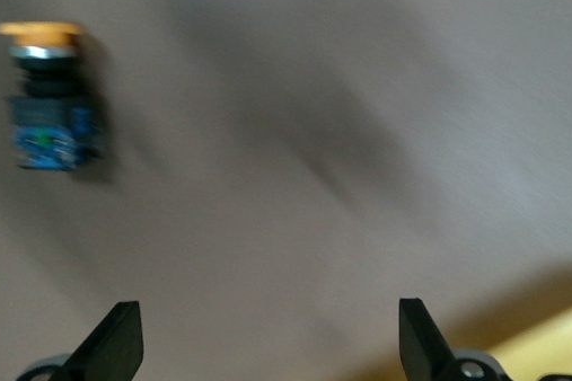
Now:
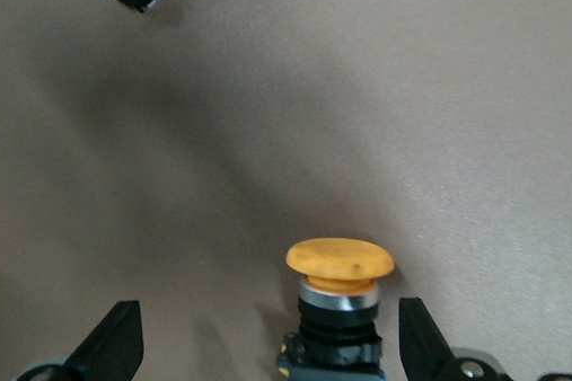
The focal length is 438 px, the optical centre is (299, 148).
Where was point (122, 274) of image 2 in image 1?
out of view
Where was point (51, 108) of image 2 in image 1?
out of view
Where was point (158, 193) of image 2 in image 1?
out of view
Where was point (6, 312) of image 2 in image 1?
out of view
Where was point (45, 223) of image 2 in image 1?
out of view
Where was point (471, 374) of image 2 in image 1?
on the gripper
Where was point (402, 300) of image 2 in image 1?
on the gripper
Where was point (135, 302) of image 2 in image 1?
on the gripper
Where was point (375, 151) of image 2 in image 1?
out of view
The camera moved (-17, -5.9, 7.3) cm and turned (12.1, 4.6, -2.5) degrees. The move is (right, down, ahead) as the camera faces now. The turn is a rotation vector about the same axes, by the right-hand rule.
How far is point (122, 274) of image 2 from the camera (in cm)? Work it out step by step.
Same point in image 1: out of view, so can't triangulate
Depth ≈ 18.6 cm
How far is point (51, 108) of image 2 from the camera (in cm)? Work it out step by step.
Same point in image 1: out of view, so can't triangulate
Depth ≈ 19.4 cm
